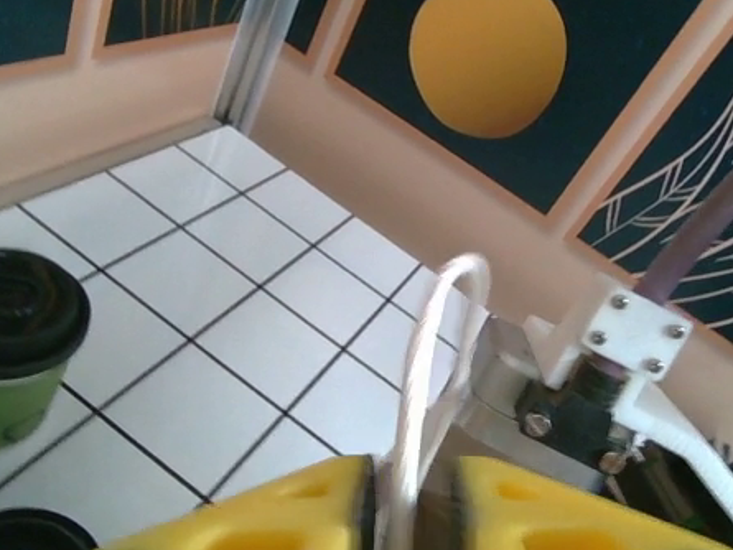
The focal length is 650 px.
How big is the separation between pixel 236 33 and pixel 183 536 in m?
0.790

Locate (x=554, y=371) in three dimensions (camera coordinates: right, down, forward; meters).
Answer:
(0.043, 0.022, 0.147)

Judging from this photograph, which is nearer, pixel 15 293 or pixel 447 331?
pixel 15 293

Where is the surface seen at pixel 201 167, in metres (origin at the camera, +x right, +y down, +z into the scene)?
(-0.182, -0.120, 0.728)

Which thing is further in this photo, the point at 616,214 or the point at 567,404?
the point at 616,214

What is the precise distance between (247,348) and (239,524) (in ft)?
1.664

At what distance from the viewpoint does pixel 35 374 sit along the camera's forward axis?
1.187ft

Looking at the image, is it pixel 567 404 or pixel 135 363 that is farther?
pixel 135 363

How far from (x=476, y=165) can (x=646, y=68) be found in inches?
8.39

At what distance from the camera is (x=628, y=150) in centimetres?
67.3

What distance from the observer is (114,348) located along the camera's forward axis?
0.517m

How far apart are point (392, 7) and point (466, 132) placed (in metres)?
0.164

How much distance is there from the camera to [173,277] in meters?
0.596

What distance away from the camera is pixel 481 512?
2.90 inches

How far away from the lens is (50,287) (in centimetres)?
38.2

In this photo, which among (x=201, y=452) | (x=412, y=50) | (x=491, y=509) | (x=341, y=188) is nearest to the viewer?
(x=491, y=509)

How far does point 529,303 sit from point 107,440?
51.6 centimetres

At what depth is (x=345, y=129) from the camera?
0.816 meters

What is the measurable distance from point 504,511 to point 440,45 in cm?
70.7

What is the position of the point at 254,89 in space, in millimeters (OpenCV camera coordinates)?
(-143, -238, 835)

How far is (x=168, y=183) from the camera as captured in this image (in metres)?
0.685

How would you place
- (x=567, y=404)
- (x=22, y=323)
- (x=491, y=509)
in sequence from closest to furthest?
1. (x=491, y=509)
2. (x=567, y=404)
3. (x=22, y=323)

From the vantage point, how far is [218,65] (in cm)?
79.1
